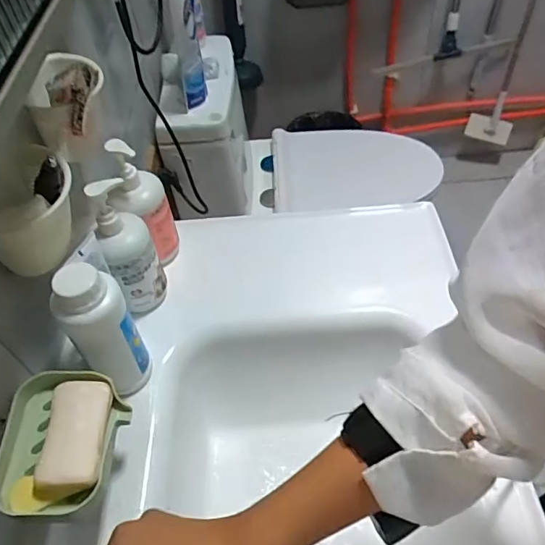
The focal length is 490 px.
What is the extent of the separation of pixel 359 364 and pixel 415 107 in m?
1.348

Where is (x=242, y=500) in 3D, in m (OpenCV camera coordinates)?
(-0.040, 0.302, 0.651)

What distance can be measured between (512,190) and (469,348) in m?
0.096

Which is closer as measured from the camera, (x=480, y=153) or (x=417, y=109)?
(x=417, y=109)

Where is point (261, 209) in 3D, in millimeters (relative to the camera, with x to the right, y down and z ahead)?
(-29, -166, 1296)

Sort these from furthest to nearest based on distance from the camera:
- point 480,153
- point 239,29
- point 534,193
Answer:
point 480,153
point 239,29
point 534,193

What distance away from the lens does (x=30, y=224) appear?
16.56 inches

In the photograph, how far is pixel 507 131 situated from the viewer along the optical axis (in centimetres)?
181.7

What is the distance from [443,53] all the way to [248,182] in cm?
80.5

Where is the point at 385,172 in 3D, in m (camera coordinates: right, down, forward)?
(0.302, -0.267, 1.311)

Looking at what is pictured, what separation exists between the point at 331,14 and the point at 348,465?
1.437 meters

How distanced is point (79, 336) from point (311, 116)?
1.433 metres

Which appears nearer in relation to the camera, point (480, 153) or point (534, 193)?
point (534, 193)

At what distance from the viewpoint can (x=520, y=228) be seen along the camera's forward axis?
269mm

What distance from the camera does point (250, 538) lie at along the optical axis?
28.7 centimetres

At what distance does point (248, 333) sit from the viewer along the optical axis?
24.95 inches

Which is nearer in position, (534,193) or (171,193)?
(534,193)

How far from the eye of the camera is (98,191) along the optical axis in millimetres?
522

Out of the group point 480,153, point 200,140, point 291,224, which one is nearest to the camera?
point 291,224

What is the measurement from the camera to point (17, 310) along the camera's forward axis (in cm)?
48.5

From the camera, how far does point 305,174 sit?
1.345 metres

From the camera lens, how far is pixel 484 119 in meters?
1.777

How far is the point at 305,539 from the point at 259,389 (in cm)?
36.0
